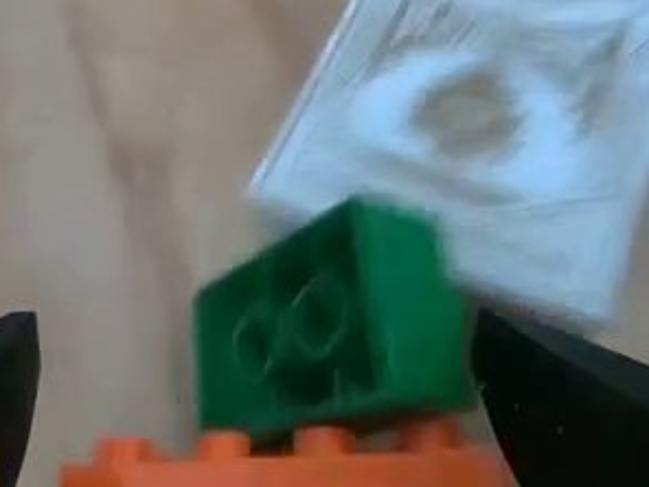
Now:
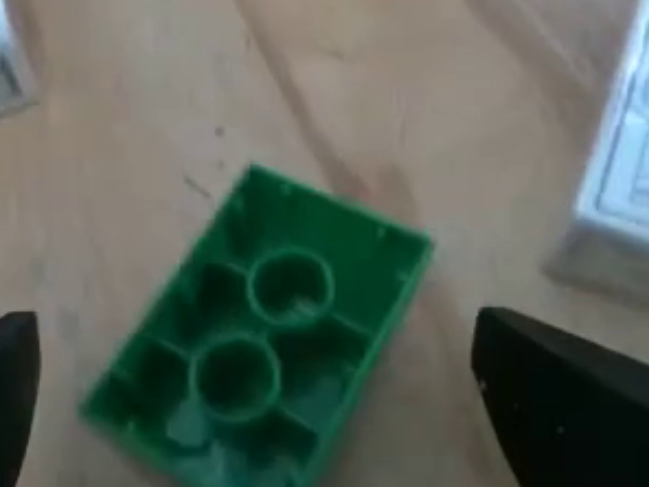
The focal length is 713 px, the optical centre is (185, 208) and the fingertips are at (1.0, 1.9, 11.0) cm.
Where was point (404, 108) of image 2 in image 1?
[182, 96]
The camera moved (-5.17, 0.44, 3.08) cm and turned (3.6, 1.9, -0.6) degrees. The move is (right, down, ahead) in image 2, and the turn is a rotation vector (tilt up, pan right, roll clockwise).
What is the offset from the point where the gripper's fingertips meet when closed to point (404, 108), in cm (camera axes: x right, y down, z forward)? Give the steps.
In image 1: (182, 96)
Lens distortion: small
Corrected for the turn = (182, 96) rotated by (-3.6, -1.9, 0.6) degrees = (159, 141)
Shift in x = 159 - 404 = -245 px
Pixels from centre = 159 - 185 = -26 px
Depth = (focal length * move right - pixels from centre * move ahead) / shift = (713 * (-5.17) - (-26) * 3.08) / (-245) = (-3686.21 - (-80.08)) / (-245) = -3606.13 / (-245) = 14.7 cm
Right of the camera = (x - centre x) * depth / focal length = (404 - 185) * 14.7 / 713 = 4.5 cm
Down from the camera = (y - centre y) * depth / focal length = (108 - 208) * 14.7 / 713 = -2.1 cm
Offset = (right, down, depth) - fingertips = (4.5, -2.1, 14.7) - (1.0, 1.9, 11.0) = (3.5, -4.0, 3.7) cm
If I closed now, would that point be between the fingertips? no
